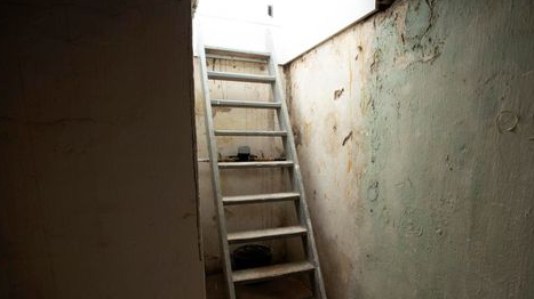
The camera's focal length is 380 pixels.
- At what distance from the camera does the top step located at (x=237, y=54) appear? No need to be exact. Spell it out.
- Two hundred sixty-eight centimetres.
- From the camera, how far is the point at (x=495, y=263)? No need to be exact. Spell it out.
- One hundred forty-three centimetres.
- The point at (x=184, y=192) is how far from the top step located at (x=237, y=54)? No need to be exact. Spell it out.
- One hundred forty-three centimetres.
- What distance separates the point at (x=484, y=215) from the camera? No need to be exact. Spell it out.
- One hundred forty-five centimetres.
